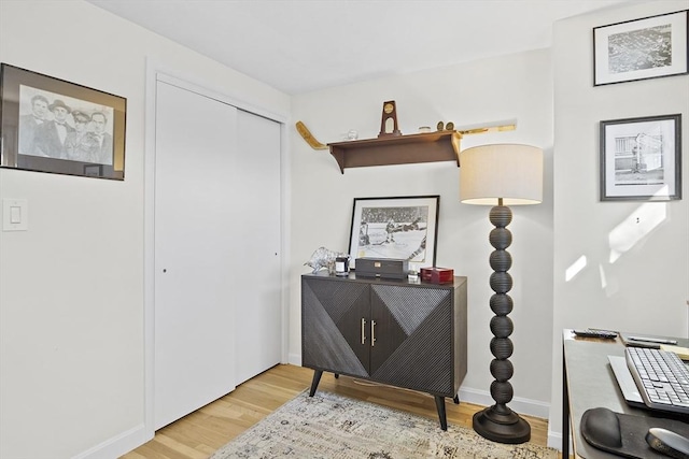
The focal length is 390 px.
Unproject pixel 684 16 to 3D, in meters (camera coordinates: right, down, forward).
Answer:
(1.70, -1.06, 1.94)

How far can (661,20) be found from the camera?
199cm

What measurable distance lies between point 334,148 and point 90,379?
215 centimetres

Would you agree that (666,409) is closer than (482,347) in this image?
Yes

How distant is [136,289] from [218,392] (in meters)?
1.02

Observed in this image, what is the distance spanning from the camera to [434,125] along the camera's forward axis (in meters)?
2.88

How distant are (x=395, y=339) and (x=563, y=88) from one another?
5.78 ft

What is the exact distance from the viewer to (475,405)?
8.86 feet

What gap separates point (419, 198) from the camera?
114 inches

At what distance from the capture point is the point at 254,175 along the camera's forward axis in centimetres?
316

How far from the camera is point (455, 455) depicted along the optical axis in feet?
6.84

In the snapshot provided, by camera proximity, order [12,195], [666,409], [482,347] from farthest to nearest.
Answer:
[482,347], [12,195], [666,409]

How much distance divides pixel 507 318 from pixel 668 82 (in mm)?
1497

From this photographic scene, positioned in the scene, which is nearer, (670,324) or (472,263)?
(670,324)

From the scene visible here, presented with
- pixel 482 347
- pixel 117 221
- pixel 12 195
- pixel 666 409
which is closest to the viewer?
pixel 666 409

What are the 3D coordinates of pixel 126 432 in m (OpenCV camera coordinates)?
(-1.21, 1.13, 2.16)

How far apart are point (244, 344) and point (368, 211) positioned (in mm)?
1442

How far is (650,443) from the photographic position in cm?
74

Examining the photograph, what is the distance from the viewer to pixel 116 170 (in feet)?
6.95

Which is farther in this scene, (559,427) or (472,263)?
(472,263)

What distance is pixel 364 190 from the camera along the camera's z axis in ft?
10.3

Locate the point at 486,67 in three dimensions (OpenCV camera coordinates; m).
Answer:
(0.98, -1.12, 2.69)

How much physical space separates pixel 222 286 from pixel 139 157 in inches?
41.2
